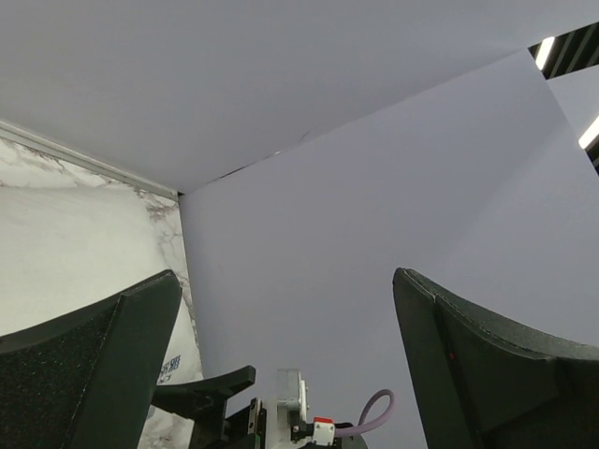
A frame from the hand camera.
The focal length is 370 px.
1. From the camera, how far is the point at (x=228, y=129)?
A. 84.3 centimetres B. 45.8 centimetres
A.
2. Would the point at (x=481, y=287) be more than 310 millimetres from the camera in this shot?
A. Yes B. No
A.
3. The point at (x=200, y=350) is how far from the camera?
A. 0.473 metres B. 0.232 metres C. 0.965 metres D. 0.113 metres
C.
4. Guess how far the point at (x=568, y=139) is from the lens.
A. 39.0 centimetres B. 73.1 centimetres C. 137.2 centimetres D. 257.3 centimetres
B.
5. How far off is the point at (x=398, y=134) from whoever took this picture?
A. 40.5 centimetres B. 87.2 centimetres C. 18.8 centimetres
B.
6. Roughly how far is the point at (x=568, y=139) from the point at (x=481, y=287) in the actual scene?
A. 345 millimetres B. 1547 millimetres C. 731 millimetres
A.
